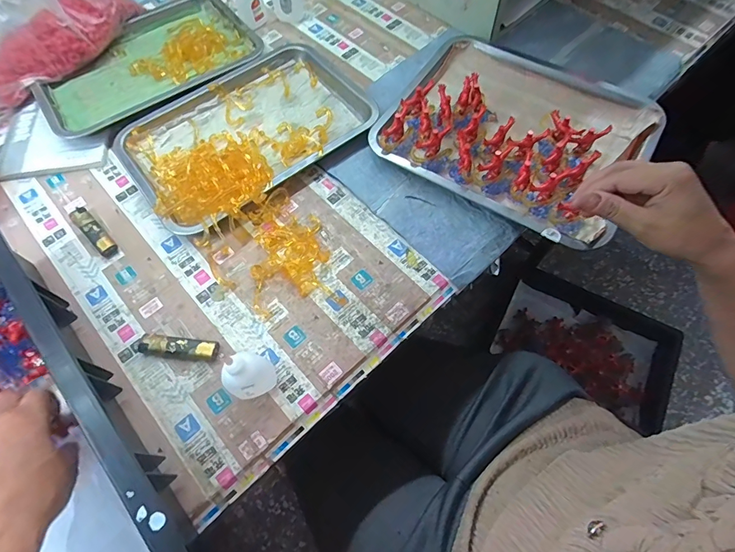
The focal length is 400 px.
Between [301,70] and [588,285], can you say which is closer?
[301,70]

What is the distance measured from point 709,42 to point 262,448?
0.798 m

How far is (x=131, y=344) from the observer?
0.423 m

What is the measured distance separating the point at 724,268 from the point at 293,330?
1.294 feet

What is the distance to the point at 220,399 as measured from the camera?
397 mm

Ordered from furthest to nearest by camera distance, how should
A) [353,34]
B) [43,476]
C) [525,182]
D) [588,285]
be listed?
[588,285]
[353,34]
[525,182]
[43,476]

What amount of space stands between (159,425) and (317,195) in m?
0.305

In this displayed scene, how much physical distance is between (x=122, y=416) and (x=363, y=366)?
238 millimetres

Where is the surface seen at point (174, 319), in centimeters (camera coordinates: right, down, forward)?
(-20.9, 4.7, 43.4)

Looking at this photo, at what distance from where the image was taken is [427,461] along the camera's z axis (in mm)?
540

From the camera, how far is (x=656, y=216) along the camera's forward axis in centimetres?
33.9

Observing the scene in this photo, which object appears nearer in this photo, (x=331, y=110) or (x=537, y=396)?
(x=537, y=396)

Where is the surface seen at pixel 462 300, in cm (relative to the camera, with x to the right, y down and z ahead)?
(27.9, 7.3, 117.4)

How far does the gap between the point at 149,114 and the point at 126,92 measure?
6.2cm

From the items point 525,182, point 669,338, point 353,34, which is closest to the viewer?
point 525,182

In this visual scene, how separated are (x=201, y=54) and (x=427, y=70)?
1.098 ft

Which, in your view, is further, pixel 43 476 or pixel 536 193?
pixel 536 193

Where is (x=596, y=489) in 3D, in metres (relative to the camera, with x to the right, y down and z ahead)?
(0.198, 0.184, 0.348)

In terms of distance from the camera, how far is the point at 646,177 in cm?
34.3

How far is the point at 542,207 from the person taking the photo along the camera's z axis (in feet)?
1.526

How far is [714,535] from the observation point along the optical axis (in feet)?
0.704

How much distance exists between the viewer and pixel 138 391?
1.320ft

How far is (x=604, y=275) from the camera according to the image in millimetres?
1181
